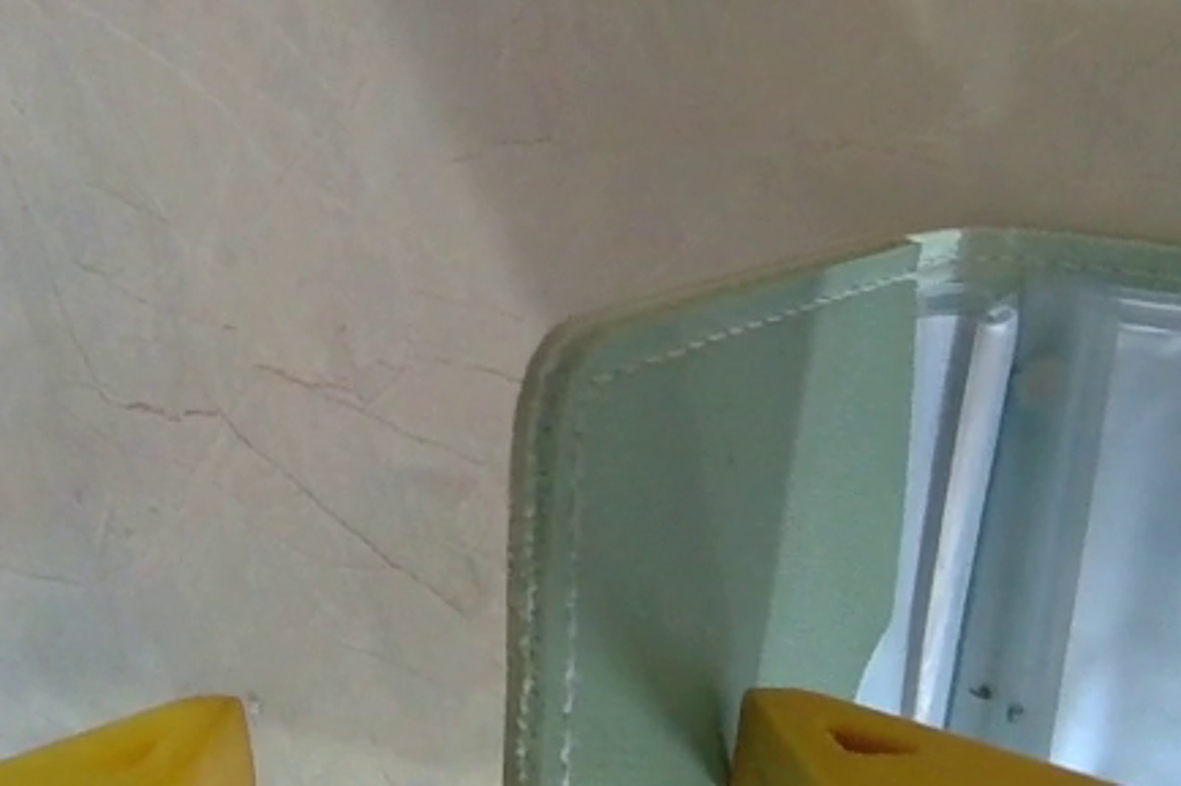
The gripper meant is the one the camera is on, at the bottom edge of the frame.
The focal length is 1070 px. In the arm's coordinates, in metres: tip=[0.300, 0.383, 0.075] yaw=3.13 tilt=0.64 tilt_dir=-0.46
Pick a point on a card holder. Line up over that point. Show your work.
Card holder: pixel (689, 537)
Where the gripper would land: (742, 537)
Offset right in the picture ≈ 0.015 m (measured in the arm's xy plane; from this camera angle, the point appears left of the landing spot)
Offset up in the picture ≈ 0.021 m
Picture right, in the arm's axes = (cos(yaw), sin(yaw)) = (cos(3.13), sin(3.13)) = (-1.000, 0.012)
Picture up, in the arm's axes = (-sin(yaw), cos(yaw)) = (-0.012, -1.000)
Move = offset right × picture right + offset up × picture up = 0.015 × (-1.000, 0.012) + 0.021 × (-0.012, -1.000) = (-0.015, -0.021) m
Goal = tip + move = (0.300, 0.383) + (-0.015, -0.021) = (0.285, 0.362) m
Distance to move = √((-0.015)² + (-0.021)²) = 0.026 m
Lined up before moving (within 0.02 m)? 0.026 ≥ 0.02, so no
